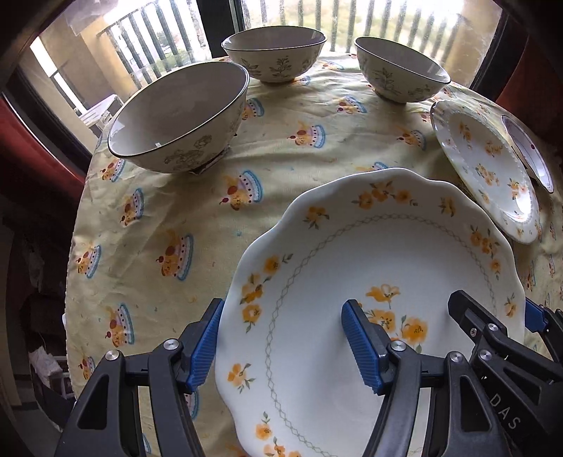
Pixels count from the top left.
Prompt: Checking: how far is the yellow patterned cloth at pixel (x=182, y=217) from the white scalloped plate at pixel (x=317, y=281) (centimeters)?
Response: Roughly 12.4 centimeters in a straight line.

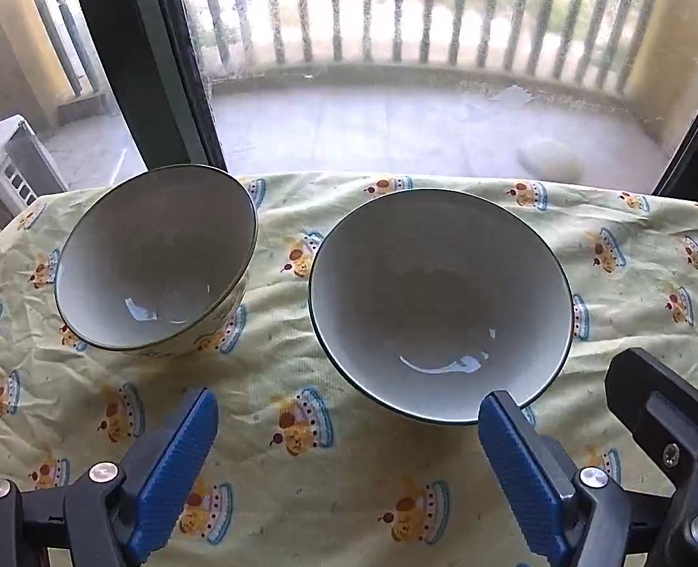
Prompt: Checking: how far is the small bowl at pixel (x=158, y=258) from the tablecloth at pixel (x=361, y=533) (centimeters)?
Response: Roughly 20.6 centimeters in a straight line.

